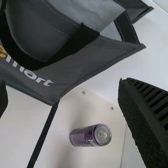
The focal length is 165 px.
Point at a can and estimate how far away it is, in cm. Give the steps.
Position in the image: (90, 135)
Edge pixels: (88, 126), (91, 146)
Apparent size = √((91 - 88)² + (146 - 126)²) = 20 px
Physical size ≈ 5.3 cm
Distance = focal length × physical size / apparent size = 165 × 5.3 / 20 = 43.7 cm
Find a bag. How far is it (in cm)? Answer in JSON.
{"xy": [40, 27], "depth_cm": 22.8}
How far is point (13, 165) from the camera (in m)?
0.44
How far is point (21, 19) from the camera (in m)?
0.23
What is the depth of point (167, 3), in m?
0.44
